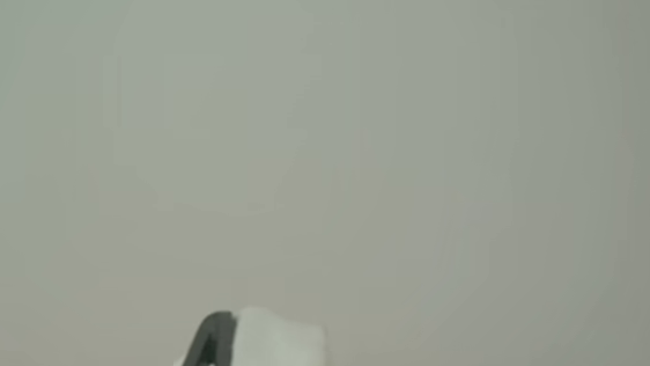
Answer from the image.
How much distance separates the camera from the surface at (152, 203)?
34.4 cm
How much distance separates the camera from the surface at (147, 36)?
32.0 cm
How much distance separates the camera from the surface at (393, 213)?
28.9 cm
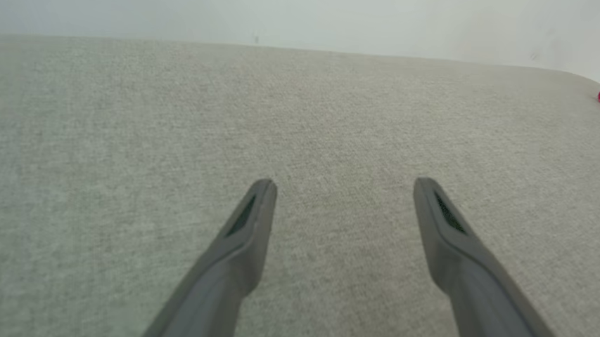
How much distance separates the camera from the surface at (376, 272)?
12.1 cm
How much distance separates the camera from the surface at (29, 54)?
20.4 cm
How much distance separates the camera from the surface at (5, 66)?
19.0 cm
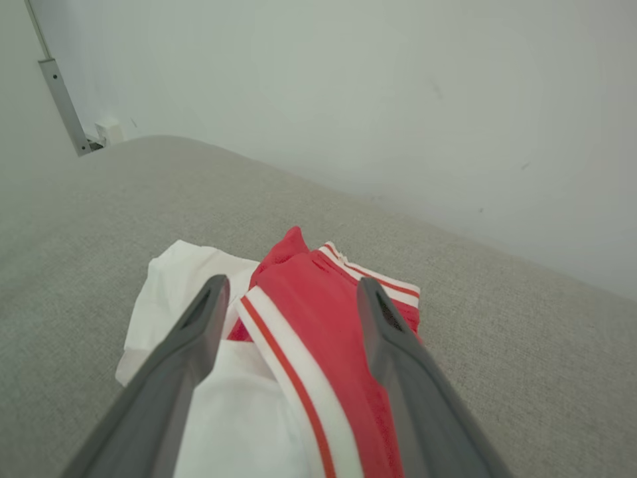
How much distance separates the camera from the surface at (130, 20)?
74.6 cm
How much distance separates the camera from the surface at (289, 99)?
64.0 cm
How much distance separates the camera from the surface at (604, 210)?
47.1 cm
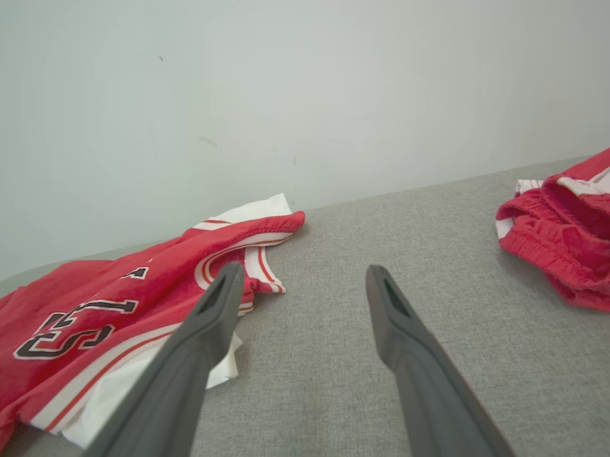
How much distance separates the camera from the surface at (47, 152)?
66.3 cm
How much distance separates the camera from the garment at (92, 317)?
24.6 cm
How much distance separates the camera from the surface at (98, 318)?
24.8 cm
